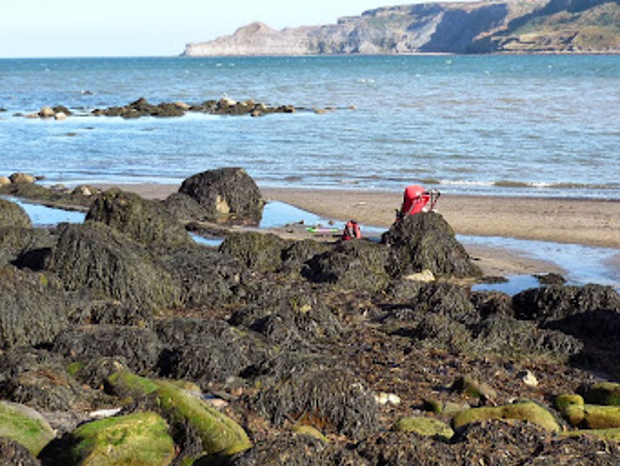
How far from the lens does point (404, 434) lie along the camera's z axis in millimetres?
6966

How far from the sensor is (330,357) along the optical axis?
9825mm

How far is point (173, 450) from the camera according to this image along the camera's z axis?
6.76 meters

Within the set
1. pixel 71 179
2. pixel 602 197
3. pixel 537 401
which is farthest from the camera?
pixel 71 179

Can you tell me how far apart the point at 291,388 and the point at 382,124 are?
3422 centimetres

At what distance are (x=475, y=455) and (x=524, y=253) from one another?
30.8 ft

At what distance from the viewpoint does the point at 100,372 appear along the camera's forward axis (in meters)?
8.77

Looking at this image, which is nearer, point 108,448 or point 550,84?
point 108,448

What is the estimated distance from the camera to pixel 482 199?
21.2 m

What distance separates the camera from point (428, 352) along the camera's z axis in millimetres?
10289

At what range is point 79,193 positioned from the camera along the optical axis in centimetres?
2190

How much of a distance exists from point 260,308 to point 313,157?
1969cm

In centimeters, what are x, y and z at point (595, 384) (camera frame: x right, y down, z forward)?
(256, 136, 923)

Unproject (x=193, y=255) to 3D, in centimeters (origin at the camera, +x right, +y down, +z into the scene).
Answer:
(-153, 30, 1377)

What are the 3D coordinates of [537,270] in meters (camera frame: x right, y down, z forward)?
(3.25, 0.53, 14.70)

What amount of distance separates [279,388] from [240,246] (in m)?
6.31

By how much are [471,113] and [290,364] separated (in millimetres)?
38376

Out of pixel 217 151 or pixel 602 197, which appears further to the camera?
pixel 217 151

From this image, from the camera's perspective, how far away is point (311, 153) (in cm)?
3167

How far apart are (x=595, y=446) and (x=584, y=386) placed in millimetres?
2293

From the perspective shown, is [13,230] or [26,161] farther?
[26,161]

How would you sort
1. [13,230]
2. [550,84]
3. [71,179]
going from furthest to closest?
[550,84] → [71,179] → [13,230]

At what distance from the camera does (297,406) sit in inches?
313
